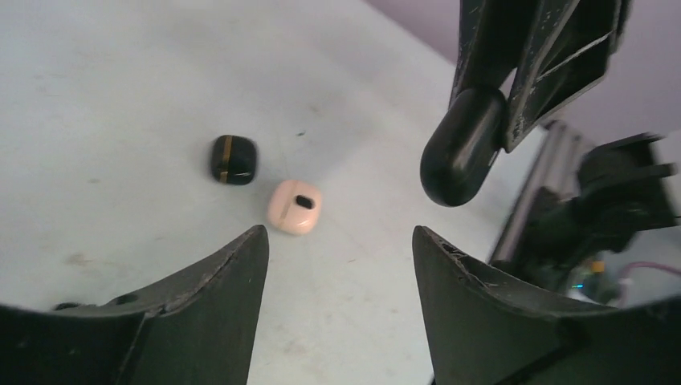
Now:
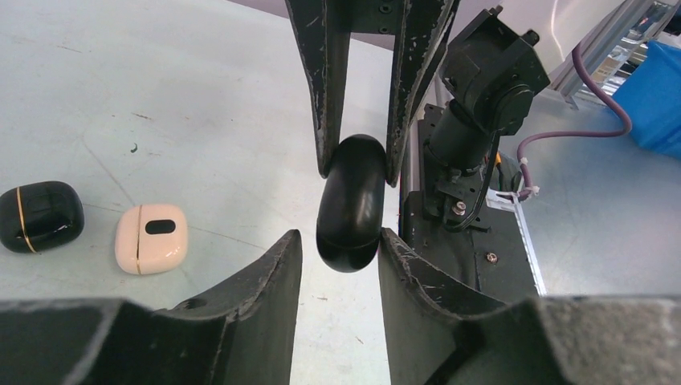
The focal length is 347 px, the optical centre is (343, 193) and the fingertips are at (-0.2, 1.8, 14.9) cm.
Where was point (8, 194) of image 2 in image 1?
[222, 138]
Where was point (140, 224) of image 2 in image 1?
[292, 193]
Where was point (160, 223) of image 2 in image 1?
[305, 199]
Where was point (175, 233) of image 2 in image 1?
[312, 211]
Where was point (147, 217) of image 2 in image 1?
[298, 191]
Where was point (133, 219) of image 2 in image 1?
[288, 188]
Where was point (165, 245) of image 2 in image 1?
[302, 217]
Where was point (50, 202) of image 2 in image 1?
[244, 152]
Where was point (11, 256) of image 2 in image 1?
[209, 179]
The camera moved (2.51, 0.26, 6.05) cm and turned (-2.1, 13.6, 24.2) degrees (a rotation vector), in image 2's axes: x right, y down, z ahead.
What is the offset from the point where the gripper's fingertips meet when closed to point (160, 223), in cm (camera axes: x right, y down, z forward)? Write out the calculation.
Same point in image 1: (305, 199)
Lens distortion: small
Without the rotation = (305, 199) rotated by (2.1, -13.6, -24.2) degrees = (224, 220)
Parallax in x = 224 − 160 = 64 px
Pixels from centre = 224 − 343 = -119 px
Depth = (focal length × move right − pixels from centre × move ahead) ÷ parallax = (347 × 2.51 − (-119) × 6.05) ÷ 64 = (870.97 − (-719.95)) ÷ 64 = 1590.92 ÷ 64 = 24.9 cm
Right of the camera = (x − centre x) × depth ÷ focal length = (160 − 343) × 24.9 ÷ 347 = -13.1 cm
Down from the camera = (y − centre y) × depth ÷ focal length = (223 − 193) × 24.9 ÷ 347 = 2.2 cm
Offset = (right, down, depth) − fingertips = (-13.1, 2.2, 24.9) − (-0.2, 1.8, 14.9) = (-12.9, 0.4, 10.0) cm
Between the fingers? no
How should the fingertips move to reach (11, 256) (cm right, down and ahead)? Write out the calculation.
Same point in image 1: (209, 179)
Lens distortion: small
Without the rotation = (209, 179) rotated by (2.1, -13.6, -24.2) degrees = (110, 246)
Parallax in x = 110 − 11 = 99 px
Pixels from centre = 110 − 343 = -233 px
Depth = (focal length × move right − pixels from centre × move ahead) ÷ parallax = (347 × 2.51 − (-233) × 6.05) ÷ 99 = (870.97 − (-1409.65)) ÷ 99 = 2280.62 ÷ 99 = 23.0 cm
Right of the camera ≈ -22.3 cm
Down from the camera ≈ 4.2 cm
Offset = (right, down, depth) − fingertips = (-22.3, 4.2, 23.0) − (-0.2, 1.8, 14.9) = (-22.1, 2.4, 8.1) cm
Between the fingers? no
